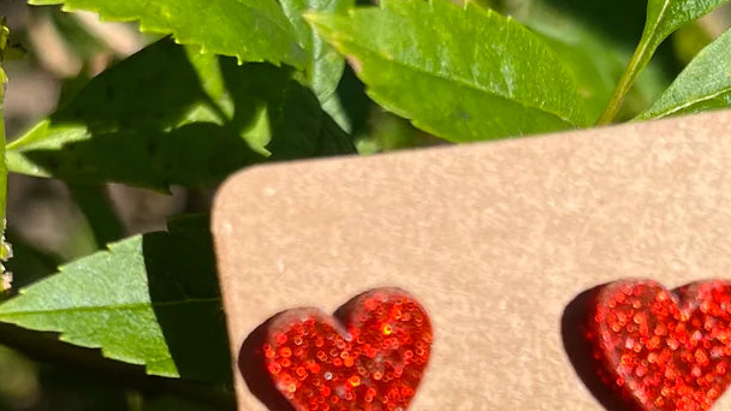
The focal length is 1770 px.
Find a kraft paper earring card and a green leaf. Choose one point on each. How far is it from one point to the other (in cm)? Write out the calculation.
Kraft paper earring card: at (548, 343), depth ≈ 13.0 cm
Green leaf: at (177, 121), depth ≈ 13.9 cm
Offset in the image plane ≈ 3.4 cm
Depth offset = 13.9 − 13.0 = 0.9 cm
Distance = √(offset in the image plane² + depth offset²) = √(3.4² + 0.9²) = 3.5 cm
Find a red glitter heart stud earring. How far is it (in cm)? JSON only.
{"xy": [671, 345], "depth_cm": 12.7}
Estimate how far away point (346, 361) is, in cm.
12.6
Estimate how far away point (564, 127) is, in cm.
12.7
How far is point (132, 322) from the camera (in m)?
0.129
